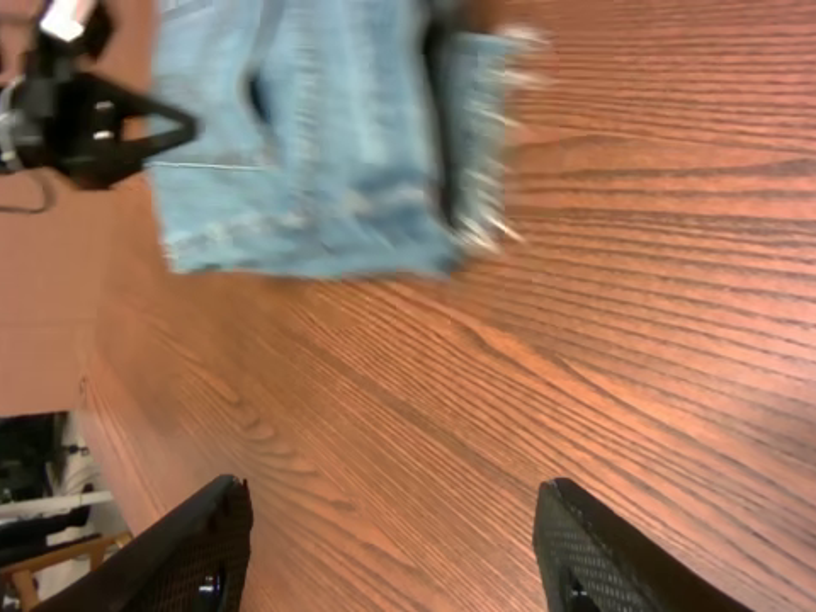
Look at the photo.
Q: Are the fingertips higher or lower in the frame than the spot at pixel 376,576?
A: Higher
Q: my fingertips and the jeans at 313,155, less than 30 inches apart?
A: Yep
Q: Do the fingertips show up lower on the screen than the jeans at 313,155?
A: Yep
